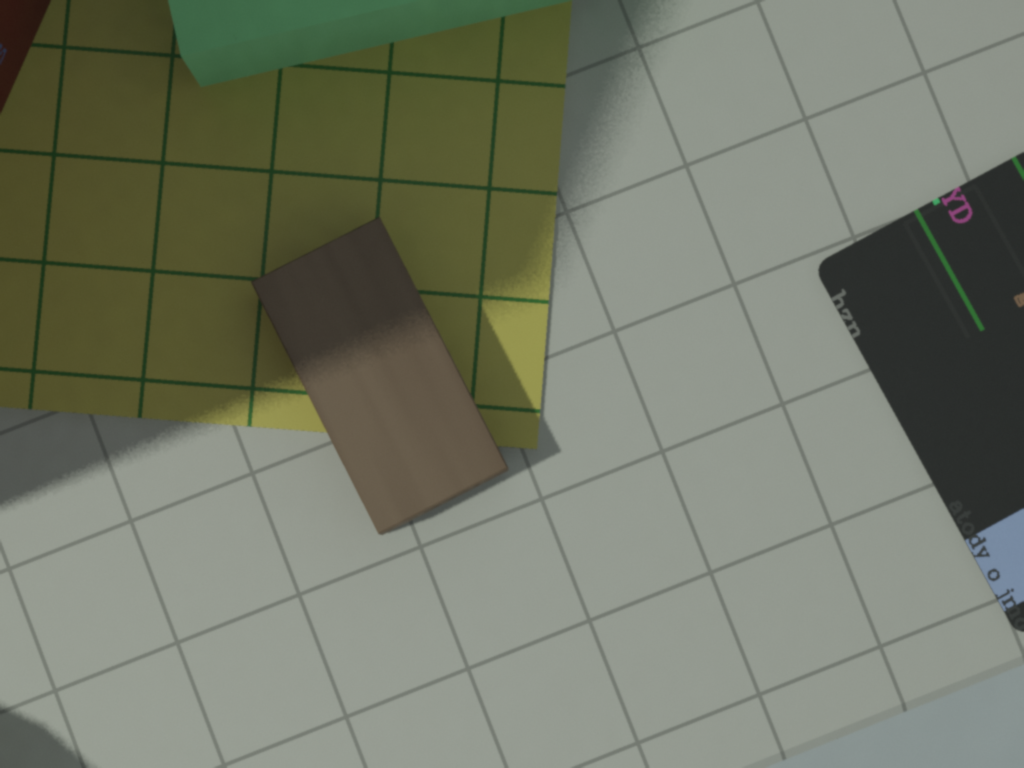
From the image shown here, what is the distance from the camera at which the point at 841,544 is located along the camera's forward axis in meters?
0.480

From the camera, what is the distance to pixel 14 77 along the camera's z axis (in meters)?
0.483

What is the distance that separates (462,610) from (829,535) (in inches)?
2.99

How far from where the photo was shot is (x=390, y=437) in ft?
1.527

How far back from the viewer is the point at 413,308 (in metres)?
0.467

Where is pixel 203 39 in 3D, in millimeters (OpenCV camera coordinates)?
(-59, -66, 456)

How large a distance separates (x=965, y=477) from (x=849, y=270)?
0.048m

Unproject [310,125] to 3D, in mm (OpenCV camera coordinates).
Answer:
(-41, -53, 485)

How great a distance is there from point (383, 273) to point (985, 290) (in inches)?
4.84

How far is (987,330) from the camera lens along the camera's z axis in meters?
0.482

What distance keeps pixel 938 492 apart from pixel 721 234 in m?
0.068

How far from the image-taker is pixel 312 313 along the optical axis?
0.467 m

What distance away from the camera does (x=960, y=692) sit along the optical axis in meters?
1.345

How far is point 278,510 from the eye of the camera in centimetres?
48.0

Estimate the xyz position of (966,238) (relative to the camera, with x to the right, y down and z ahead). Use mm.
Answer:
(93, -30, 484)

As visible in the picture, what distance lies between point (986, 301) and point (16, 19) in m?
0.203

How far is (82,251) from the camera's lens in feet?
1.584

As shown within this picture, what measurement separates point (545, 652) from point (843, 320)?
3.57 inches
